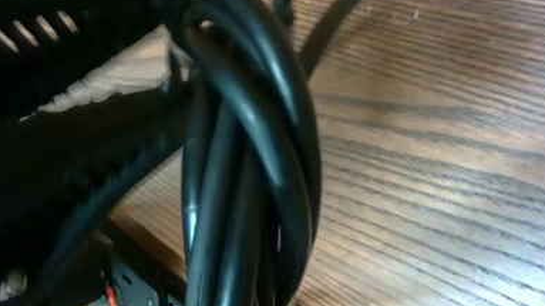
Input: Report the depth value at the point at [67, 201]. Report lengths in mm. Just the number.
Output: 102
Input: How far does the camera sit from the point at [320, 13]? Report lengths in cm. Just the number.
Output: 23.0
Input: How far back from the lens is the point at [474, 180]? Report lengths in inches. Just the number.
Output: 7.8
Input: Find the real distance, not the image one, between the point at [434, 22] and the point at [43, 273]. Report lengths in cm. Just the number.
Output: 17.0
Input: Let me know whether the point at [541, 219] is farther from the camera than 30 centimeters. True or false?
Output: false
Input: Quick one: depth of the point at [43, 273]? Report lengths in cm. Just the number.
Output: 10.8
